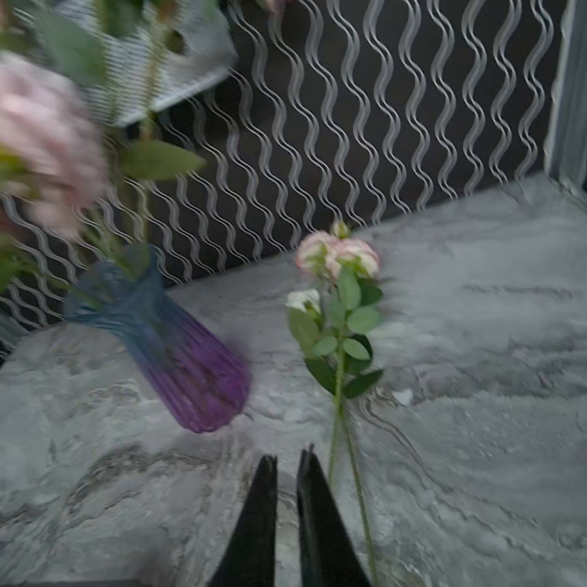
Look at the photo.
**Fingertips: closer than 30 inches to the purple-blue vase at (x=195, y=373)? Return a boolean.**
True

**Before grasping the stem at (x=371, y=555), does the gripper need to go left? Return a boolean.**
False

**Estimate the straight-line distance from the gripper tips to the leaf at (x=74, y=50). [inches] Roughly is fine.**
9

**In the wrist camera, up or down from the end effector centerline, how far is the stem at (x=371, y=555), in inches? Roughly is fine. Count down as positive.**
9

**Estimate the distance from the camera to the stem at (x=371, y=555). [inches] Roughly is fine.**
11

